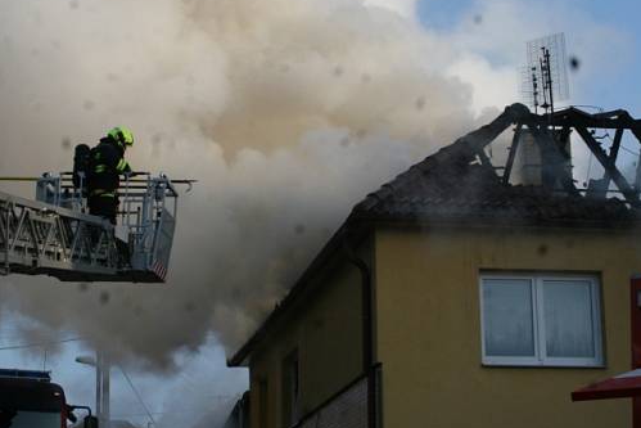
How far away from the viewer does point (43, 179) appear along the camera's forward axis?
13634 mm

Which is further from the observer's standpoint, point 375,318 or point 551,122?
point 551,122

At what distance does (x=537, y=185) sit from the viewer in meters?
15.2

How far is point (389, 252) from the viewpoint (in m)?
13.8

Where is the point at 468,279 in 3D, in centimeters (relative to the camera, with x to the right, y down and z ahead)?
(151, 67, 1380)

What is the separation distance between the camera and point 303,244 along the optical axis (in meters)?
17.8

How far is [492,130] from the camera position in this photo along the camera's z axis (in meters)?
16.2

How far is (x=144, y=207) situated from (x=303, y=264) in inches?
169

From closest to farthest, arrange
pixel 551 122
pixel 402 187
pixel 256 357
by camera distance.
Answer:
1. pixel 402 187
2. pixel 551 122
3. pixel 256 357

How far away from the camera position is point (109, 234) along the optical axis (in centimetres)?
1365

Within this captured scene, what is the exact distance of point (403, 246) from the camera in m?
13.8

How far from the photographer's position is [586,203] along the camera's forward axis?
1391 cm

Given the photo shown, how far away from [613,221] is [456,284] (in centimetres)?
173

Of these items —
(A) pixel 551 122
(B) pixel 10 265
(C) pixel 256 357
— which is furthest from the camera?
(C) pixel 256 357

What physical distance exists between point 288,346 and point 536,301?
21.5ft

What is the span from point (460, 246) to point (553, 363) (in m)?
1.50

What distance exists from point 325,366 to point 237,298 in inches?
114

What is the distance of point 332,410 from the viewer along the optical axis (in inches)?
611

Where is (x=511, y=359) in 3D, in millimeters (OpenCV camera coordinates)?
(1942, 1473, 13707)

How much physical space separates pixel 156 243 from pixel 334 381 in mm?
3100

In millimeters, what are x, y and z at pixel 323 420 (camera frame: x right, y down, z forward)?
(31, 2480, 16183)

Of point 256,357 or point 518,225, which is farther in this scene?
point 256,357
